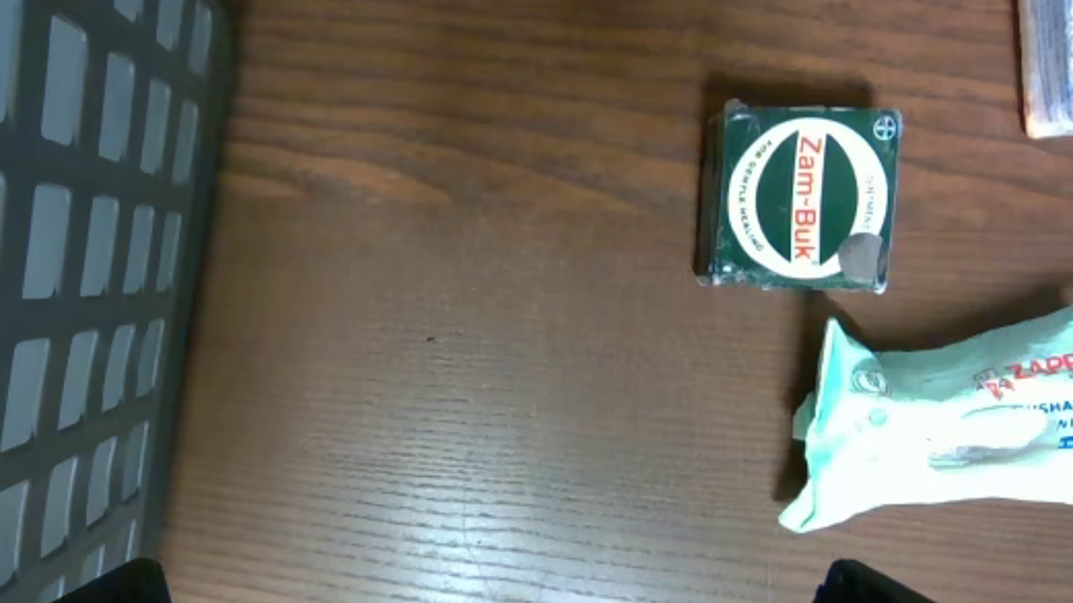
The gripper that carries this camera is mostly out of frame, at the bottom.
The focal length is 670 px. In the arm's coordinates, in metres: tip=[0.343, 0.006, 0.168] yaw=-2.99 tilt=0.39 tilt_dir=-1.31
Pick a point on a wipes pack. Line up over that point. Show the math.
Wipes pack: at (987, 416)
Going straight down, the gripper lands at: (502, 416)
Error right in the picture ≈ 0.165 m
Error up in the picture ≈ 0.009 m
Picture right, in the arm's axes = (cos(yaw), sin(yaw)) = (cos(-2.99), sin(-2.99)) = (-0.989, -0.151)
Picture up, in the arm's axes = (-sin(yaw), cos(yaw)) = (0.151, -0.989)
Move = error right × picture right + error up × picture up = 0.165 × (-0.989, -0.151) + 0.009 × (0.151, -0.989) = (-0.162, -0.034) m
New position = tip + move = (0.343, 0.006) + (-0.162, -0.034) = (0.181, -0.028) m
Distance to move = √((-0.162)² + (-0.034)²) = 0.166 m
Lined up before moving (within 0.02 m)? 0.166 ≥ 0.02, so no
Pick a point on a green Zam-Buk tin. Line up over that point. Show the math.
Green Zam-Buk tin: at (800, 175)
Going straight down, the gripper lands at: (502, 416)
Error right in the picture ≈ 0.103 m
Error up in the picture ≈ 0.091 m
Picture right, in the arm's axes = (cos(yaw), sin(yaw)) = (cos(-2.99), sin(-2.99)) = (-0.989, -0.151)
Picture up, in the arm's axes = (-sin(yaw), cos(yaw)) = (0.151, -0.989)
Move = error right × picture right + error up × picture up = 0.103 × (-0.989, -0.151) + 0.091 × (0.151, -0.989) = (-0.088, -0.106) m
New position = tip + move = (0.343, 0.006) + (-0.088, -0.106) = (0.255, -0.100) m
Distance to move = √((-0.088)² + (-0.106)²) = 0.138 m
Lined up before moving (within 0.02 m)? 0.138 ≥ 0.02, so no
